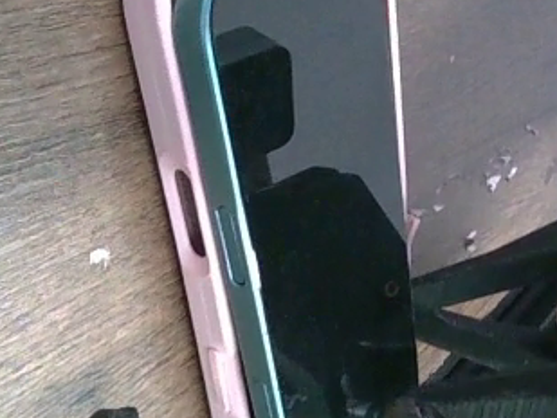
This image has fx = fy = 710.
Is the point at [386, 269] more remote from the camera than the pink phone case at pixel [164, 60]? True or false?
true
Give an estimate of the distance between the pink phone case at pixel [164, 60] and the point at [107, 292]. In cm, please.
about 4.7 centimeters
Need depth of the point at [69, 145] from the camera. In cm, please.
about 12.3 centimeters
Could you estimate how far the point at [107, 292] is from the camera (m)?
about 0.137 meters
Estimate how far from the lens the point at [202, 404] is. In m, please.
about 0.168 meters
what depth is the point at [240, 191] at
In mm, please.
about 130 millimeters
